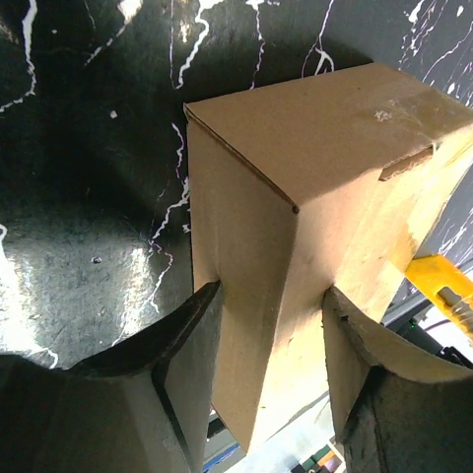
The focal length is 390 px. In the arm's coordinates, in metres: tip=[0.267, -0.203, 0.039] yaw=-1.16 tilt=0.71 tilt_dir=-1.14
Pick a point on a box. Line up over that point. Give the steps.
Box: pixel (323, 176)
Spot straight below the gripper: (270, 289)
Offset right in the picture ≈ 0.002 m
Offset up in the picture ≈ 0.066 m
Picture right, in the arm's axes = (cos(yaw), sin(yaw)) = (cos(-1.16), sin(-1.16)) = (0.399, -0.917)
Picture up, in the arm's axes = (-sin(yaw), cos(yaw)) = (0.917, 0.399)
Move = offset right × picture right + offset up × picture up = 0.002 × (0.399, -0.917) + 0.066 × (0.917, 0.399) = (0.061, 0.025) m
Goal = tip + move = (0.267, -0.203) + (0.061, 0.025) = (0.328, -0.178) m
Distance to move = √(0.061² + 0.025²) = 0.066 m
Already lined up (within 0.02 m)? 0.066 ≥ 0.02, so no
